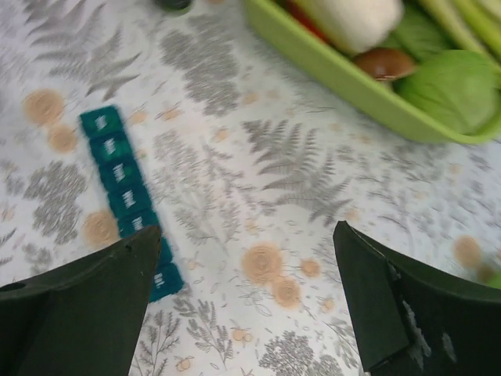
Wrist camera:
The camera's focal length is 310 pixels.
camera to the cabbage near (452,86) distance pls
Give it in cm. approx. 31 centimetres
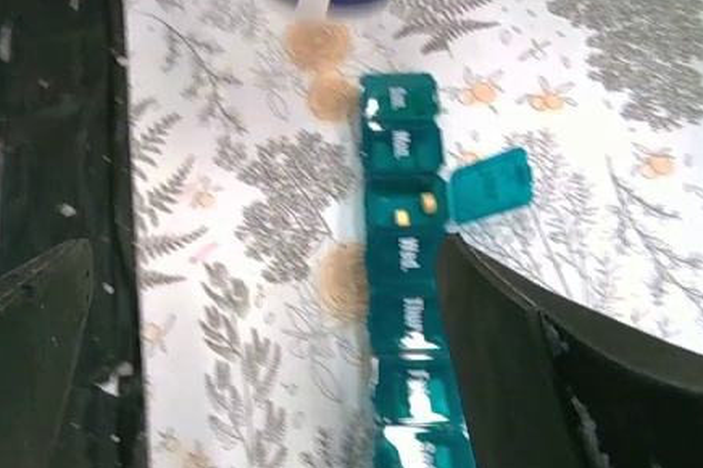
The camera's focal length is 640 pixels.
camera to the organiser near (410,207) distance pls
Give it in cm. approx. 30 centimetres
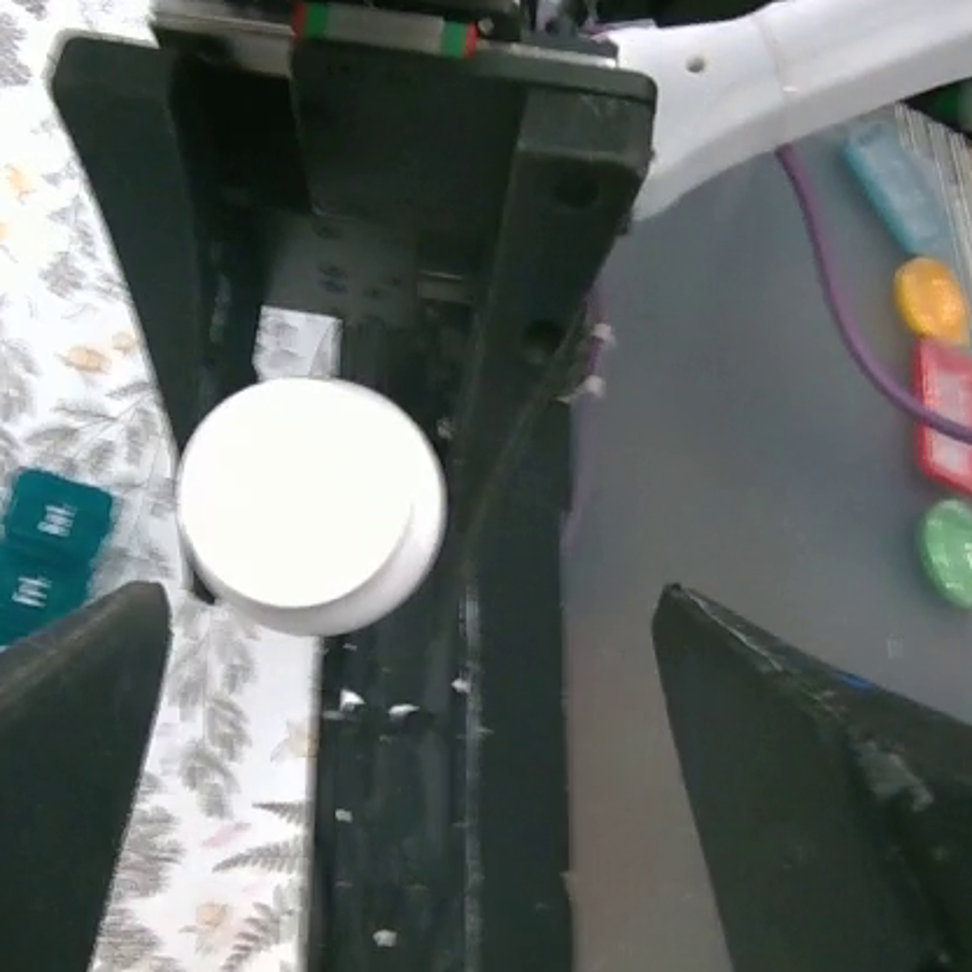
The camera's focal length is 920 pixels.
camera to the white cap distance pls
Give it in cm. approx. 15 centimetres
